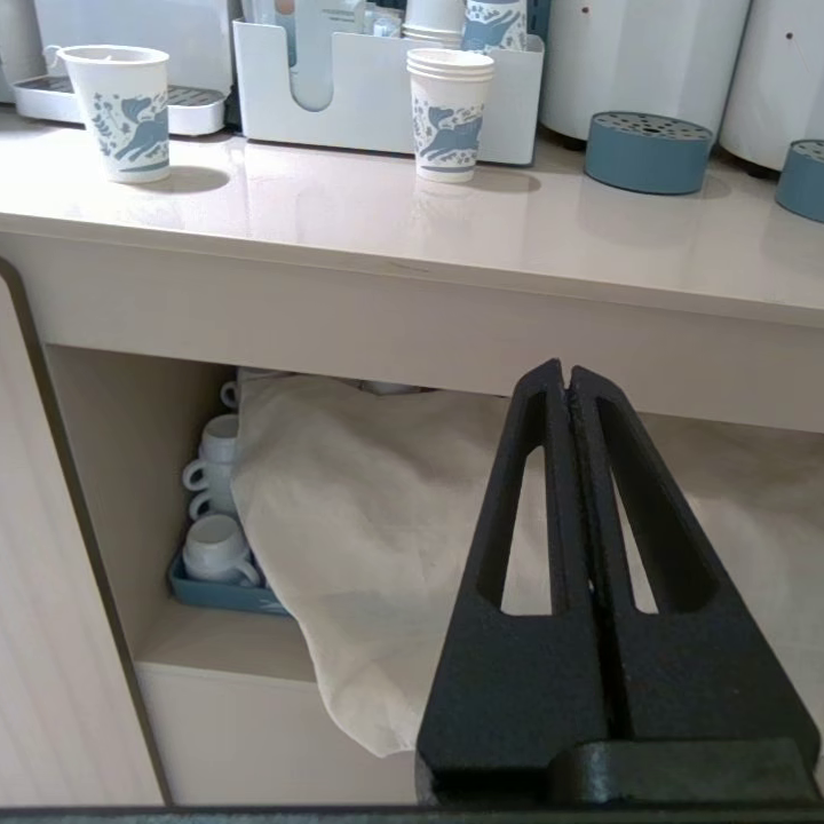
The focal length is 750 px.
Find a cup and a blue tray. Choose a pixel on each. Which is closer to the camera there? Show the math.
Cup: at (452, 72), depth ≈ 61.2 cm
Blue tray: at (198, 593), depth ≈ 86.0 cm
Depths: 61.2 < 86.0
Closer to the camera: cup
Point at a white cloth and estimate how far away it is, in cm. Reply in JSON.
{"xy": [361, 465], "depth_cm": 82.3}
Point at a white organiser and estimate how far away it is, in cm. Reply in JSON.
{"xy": [361, 121], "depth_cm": 70.2}
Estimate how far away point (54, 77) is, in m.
0.749
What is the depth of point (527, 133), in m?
0.708
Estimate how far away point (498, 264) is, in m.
0.517
